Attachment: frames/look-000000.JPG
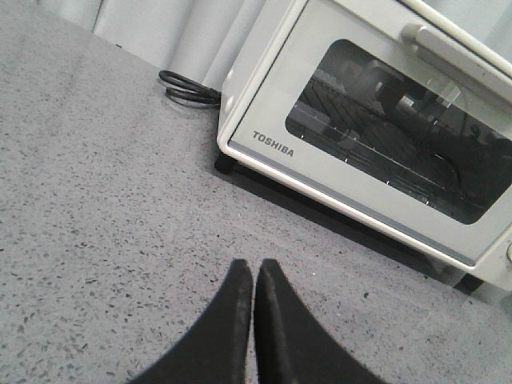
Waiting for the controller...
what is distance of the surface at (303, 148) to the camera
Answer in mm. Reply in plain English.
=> Approximately 350 millimeters.
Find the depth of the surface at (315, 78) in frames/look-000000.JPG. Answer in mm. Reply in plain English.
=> That's 325 millimeters.
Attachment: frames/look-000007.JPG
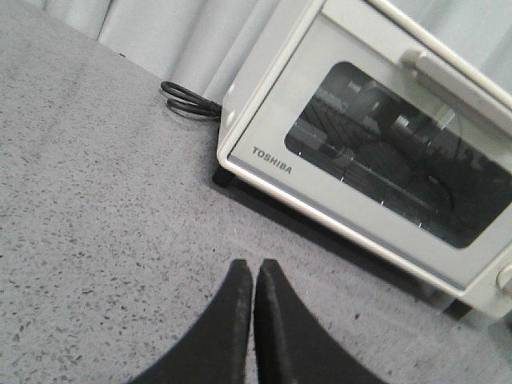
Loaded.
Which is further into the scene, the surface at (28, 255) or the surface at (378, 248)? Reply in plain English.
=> The surface at (378, 248) sits farther back.
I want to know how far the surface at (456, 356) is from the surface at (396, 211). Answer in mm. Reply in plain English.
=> Somewhere around 138 millimeters.
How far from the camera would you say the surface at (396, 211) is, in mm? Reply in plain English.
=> That's 378 millimeters.
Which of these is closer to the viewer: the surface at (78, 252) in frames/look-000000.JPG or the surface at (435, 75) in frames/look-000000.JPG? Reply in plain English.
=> The surface at (78, 252) in frames/look-000000.JPG is nearer.
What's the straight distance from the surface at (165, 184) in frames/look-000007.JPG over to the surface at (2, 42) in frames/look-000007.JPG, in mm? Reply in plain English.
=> I'd say 228 millimeters.
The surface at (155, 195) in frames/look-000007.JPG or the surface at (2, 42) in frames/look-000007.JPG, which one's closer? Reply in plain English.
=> The surface at (155, 195) in frames/look-000007.JPG, it seems.
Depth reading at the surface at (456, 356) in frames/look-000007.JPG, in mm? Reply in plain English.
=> About 357 millimeters.
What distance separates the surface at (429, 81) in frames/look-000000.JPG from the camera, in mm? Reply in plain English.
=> 328 millimeters, roughly.
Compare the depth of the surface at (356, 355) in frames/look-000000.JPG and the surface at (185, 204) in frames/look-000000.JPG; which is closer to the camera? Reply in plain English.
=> The nearer one is the surface at (356, 355) in frames/look-000000.JPG.
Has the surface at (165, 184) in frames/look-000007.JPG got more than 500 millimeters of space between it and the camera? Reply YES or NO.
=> NO
